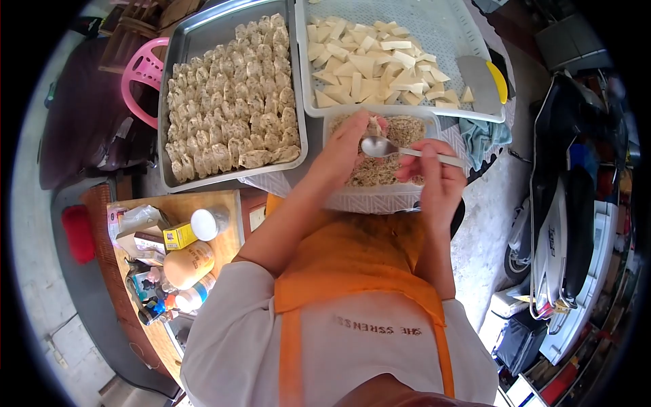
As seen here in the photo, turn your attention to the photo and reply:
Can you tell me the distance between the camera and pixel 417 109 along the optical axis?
0.324m

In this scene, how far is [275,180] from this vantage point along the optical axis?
39.6cm

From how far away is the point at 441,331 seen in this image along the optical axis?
20.3cm

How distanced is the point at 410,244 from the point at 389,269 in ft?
0.555

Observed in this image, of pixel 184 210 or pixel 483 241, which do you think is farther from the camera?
pixel 483 241

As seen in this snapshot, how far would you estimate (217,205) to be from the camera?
529 millimetres

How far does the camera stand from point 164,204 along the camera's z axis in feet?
1.760

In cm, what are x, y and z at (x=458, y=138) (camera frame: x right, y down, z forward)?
(29.0, -17.2, 38.2)

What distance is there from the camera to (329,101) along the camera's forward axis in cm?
35.1

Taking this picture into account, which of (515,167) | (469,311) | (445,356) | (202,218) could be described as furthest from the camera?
(469,311)

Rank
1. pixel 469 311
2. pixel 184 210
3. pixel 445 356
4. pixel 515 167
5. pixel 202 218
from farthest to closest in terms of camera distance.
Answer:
pixel 469 311, pixel 515 167, pixel 184 210, pixel 202 218, pixel 445 356

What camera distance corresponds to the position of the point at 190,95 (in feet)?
1.045

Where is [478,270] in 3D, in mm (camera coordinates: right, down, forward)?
(1052, 399, 1161)

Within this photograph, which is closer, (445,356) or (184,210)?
(445,356)

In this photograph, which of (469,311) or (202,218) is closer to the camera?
(202,218)

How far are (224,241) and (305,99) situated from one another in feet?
1.496

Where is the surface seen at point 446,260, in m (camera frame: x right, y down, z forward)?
(0.196, 0.078, 0.303)

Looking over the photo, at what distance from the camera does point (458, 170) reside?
210mm

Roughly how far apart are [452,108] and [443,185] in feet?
0.832

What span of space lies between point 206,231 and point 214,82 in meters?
0.353

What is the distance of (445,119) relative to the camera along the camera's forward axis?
0.372m

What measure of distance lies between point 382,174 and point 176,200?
24.62 inches

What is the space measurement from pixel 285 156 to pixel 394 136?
20.3cm
